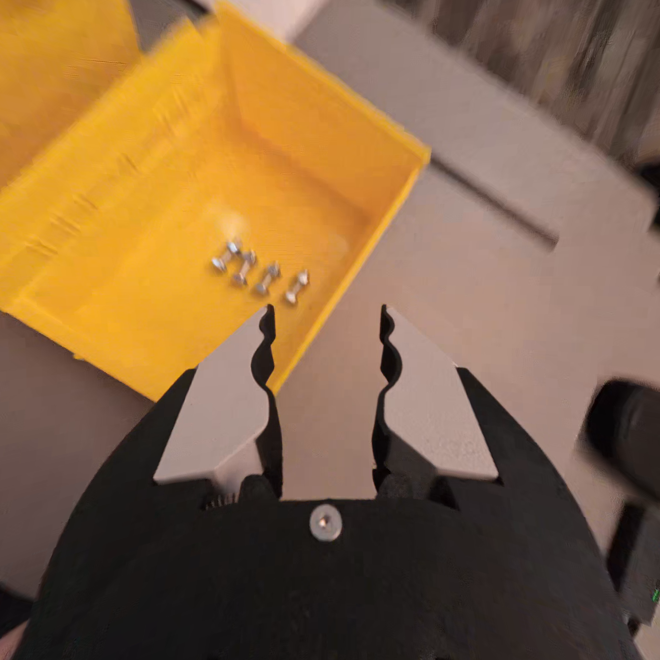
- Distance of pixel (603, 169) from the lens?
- 39.9 cm
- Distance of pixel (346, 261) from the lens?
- 31.2 cm
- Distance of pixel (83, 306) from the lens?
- 26.4 cm
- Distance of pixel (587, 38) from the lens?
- 145.0 cm
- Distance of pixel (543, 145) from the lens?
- 38.7 cm
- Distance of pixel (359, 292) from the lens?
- 31.4 cm
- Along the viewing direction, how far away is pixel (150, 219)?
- 27.8 cm
